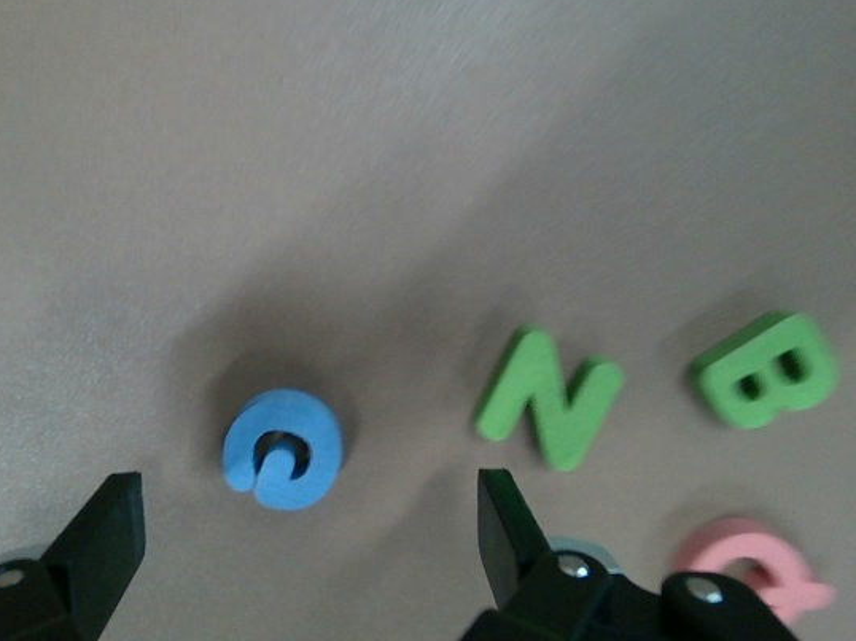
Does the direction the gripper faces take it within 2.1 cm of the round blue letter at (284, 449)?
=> yes
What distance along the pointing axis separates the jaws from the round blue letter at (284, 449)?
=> Estimated 0.5 cm.
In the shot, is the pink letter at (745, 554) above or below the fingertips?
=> The pink letter at (745, 554) appears below the fingertips in the shot.
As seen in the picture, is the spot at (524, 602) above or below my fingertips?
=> The spot at (524, 602) appears below the fingertips in the picture.
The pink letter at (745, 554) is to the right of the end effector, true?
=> yes
